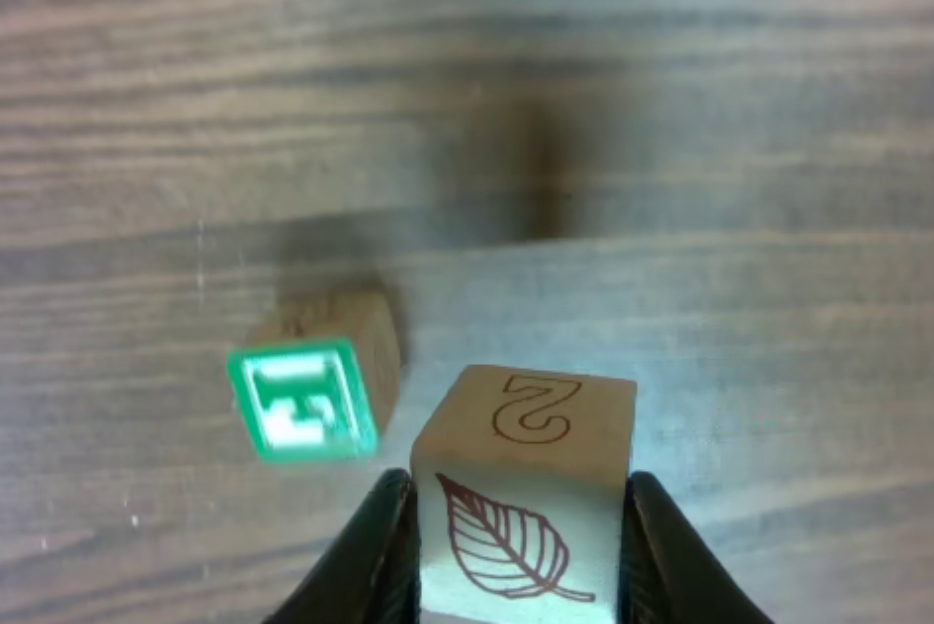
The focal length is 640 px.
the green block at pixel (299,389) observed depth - 14.0 cm
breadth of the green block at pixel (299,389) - 2.9 cm
